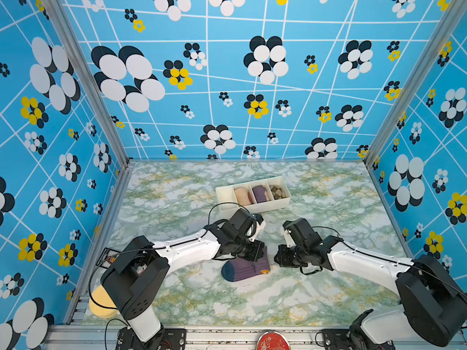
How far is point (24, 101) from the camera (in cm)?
66.8
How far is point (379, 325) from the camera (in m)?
0.590
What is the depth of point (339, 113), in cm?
107.4
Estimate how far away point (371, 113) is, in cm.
106.0
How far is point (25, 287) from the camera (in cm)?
68.6
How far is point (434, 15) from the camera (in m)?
0.786
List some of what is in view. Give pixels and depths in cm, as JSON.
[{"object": "purple rolled sock", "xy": [259, 191], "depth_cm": 105.0}, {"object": "brown patterned rolled sock", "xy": [276, 190], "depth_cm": 104.8}]
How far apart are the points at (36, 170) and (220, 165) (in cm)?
70.5
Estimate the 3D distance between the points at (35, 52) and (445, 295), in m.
1.101
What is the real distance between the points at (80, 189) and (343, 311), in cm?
98.2
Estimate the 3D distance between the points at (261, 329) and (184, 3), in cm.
102.9
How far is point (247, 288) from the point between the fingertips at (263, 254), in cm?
12.3
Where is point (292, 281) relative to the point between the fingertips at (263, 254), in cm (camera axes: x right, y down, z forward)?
10.1, 9.6, 1.0
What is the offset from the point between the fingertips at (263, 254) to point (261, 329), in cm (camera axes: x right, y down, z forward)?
-1.5, 21.5, -6.3
